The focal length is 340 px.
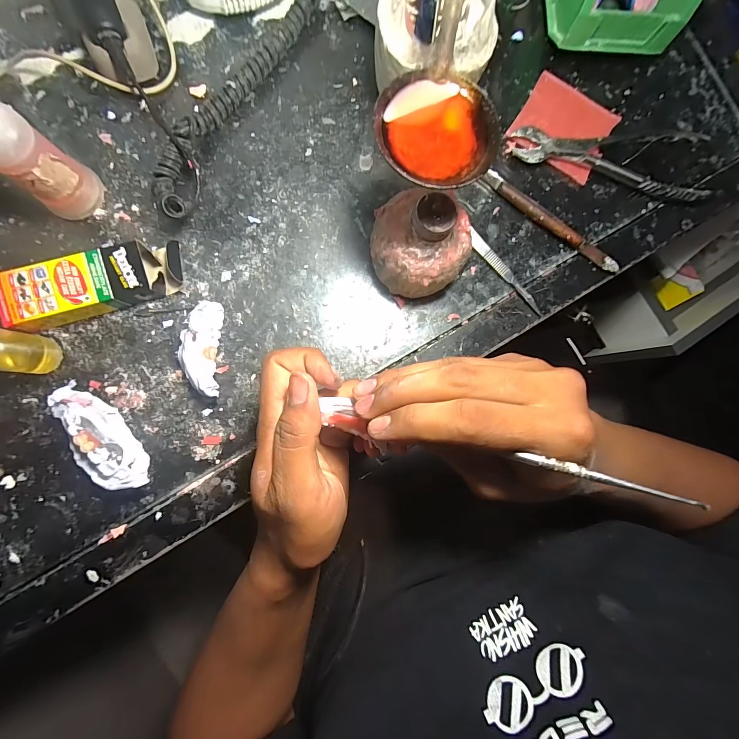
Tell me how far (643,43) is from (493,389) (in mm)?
381

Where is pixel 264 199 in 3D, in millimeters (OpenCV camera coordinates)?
(-89, -143, 287)

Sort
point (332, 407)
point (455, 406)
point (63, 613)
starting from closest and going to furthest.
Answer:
point (455, 406) < point (332, 407) < point (63, 613)

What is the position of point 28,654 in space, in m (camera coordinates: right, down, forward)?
(-0.556, 0.464, 0.554)

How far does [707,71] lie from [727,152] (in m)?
0.08

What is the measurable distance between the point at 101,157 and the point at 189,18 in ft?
0.47

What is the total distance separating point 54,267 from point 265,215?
15.5cm

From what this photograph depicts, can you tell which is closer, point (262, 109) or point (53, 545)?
point (53, 545)

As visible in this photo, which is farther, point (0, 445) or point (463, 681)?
point (0, 445)

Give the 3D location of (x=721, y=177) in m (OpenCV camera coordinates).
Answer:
(0.341, -0.186, 0.330)

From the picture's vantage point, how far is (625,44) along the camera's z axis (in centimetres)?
30.4

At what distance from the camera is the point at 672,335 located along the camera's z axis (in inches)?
20.76

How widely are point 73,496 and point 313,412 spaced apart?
223 millimetres

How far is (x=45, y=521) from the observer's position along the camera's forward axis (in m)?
0.25

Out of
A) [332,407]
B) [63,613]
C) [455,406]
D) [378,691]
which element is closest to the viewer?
[455,406]

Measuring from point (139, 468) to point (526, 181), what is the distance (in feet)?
1.31

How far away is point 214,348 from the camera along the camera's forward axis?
268mm

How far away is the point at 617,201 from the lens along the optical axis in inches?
12.46

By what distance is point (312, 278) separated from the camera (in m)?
0.29

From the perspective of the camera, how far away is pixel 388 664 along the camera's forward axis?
0.753 feet

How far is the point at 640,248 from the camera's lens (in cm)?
31.9

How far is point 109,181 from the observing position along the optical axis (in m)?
0.27

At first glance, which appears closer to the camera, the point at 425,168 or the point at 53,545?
the point at 425,168
